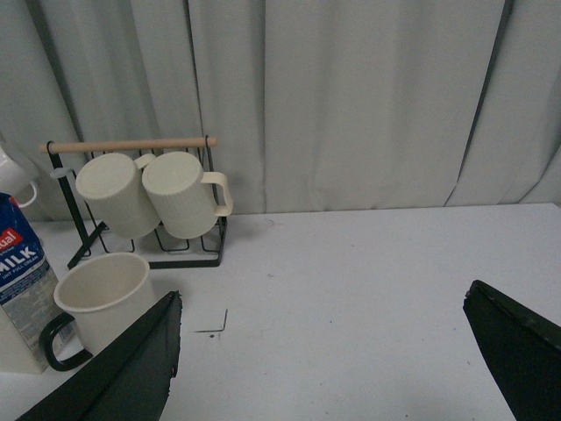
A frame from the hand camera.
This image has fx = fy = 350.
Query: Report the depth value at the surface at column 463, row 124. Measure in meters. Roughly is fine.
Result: approximately 0.54 m
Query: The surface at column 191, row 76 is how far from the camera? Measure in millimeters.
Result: approximately 479 mm
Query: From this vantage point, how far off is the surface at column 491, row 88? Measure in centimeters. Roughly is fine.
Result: approximately 51 cm
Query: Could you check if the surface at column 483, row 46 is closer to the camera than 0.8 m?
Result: yes
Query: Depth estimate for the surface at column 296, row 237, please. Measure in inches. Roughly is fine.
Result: approximately 23 in
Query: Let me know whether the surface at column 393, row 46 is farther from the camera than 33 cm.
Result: yes
